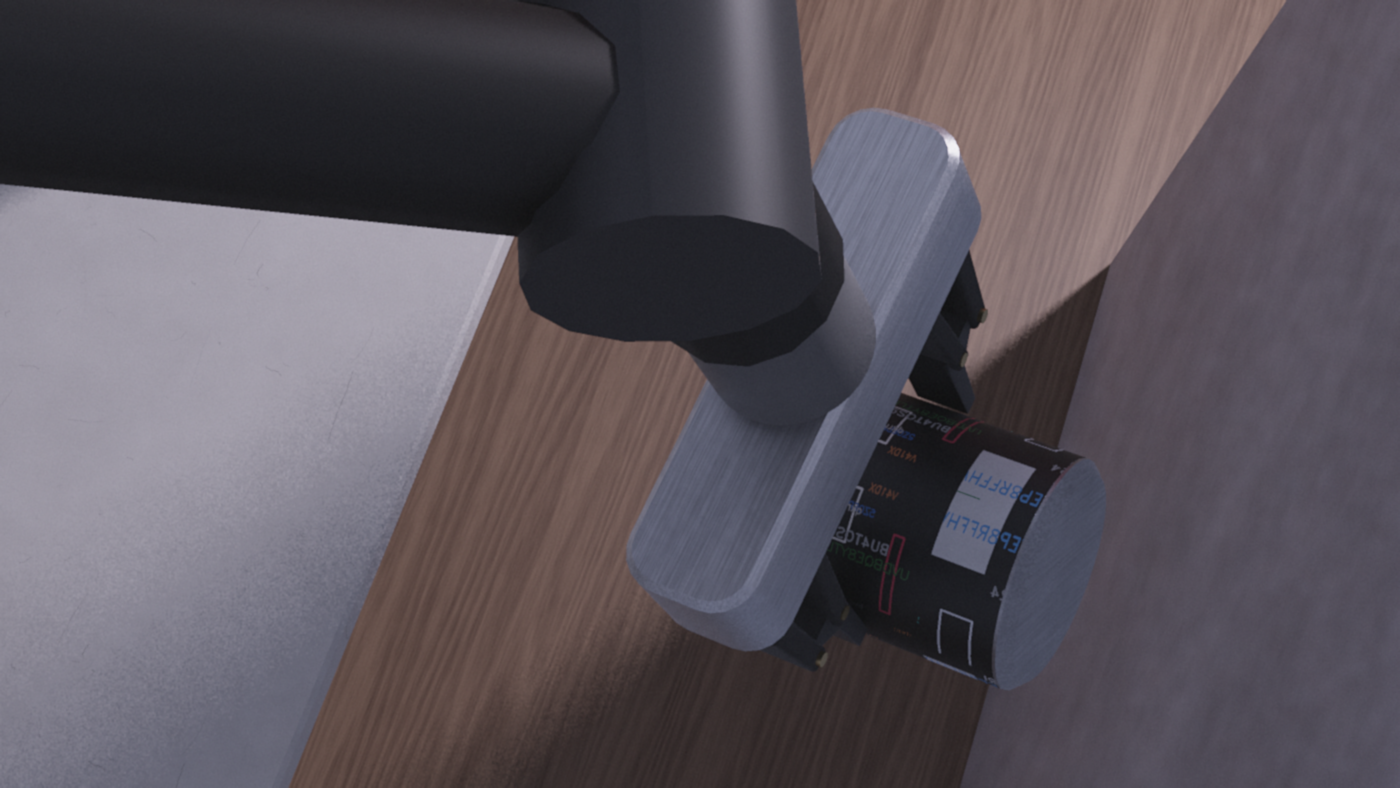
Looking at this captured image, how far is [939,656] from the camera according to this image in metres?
0.709

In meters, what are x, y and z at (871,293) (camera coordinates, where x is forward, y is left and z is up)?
(0.618, -0.045, 0.026)

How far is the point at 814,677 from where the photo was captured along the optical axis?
5.019 ft

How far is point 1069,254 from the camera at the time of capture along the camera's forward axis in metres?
1.672

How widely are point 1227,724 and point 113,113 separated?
59.9 centimetres

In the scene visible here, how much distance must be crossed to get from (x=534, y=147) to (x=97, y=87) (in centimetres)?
8.7

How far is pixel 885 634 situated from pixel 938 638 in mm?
21

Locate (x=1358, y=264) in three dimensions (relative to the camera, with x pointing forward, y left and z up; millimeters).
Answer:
(975, -270, 53)

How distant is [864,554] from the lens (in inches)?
27.61

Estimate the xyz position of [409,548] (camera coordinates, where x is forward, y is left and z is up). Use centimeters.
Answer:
(152.8, 18.7, -9.9)

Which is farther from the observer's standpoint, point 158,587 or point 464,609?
point 464,609

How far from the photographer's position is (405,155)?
0.472 metres

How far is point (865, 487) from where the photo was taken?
0.702 metres

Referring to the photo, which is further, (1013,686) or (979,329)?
(979,329)

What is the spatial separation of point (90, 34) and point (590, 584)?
1.109 m

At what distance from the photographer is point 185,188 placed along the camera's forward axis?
0.465 meters

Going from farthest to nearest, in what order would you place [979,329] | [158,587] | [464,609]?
[979,329], [464,609], [158,587]

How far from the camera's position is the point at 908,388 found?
161.7 centimetres

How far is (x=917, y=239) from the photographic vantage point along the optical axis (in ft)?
2.040

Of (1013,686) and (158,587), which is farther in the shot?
(158,587)

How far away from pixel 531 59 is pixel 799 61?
0.064 meters

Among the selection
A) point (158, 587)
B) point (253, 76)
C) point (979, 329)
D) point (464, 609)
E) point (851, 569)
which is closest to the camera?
point (253, 76)
